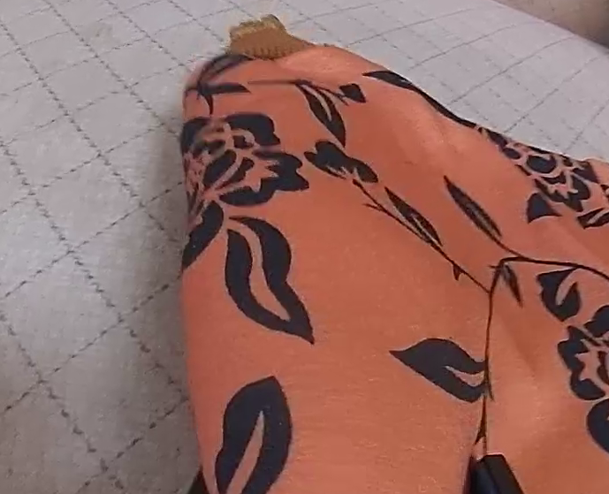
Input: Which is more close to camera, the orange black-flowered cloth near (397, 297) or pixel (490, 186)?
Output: orange black-flowered cloth near (397, 297)
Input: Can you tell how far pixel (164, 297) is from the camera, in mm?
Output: 162
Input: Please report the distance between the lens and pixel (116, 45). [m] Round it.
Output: 0.24
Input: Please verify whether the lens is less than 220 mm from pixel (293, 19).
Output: no
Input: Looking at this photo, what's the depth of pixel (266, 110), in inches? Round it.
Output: 6
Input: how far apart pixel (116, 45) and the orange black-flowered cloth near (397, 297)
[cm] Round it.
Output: 21
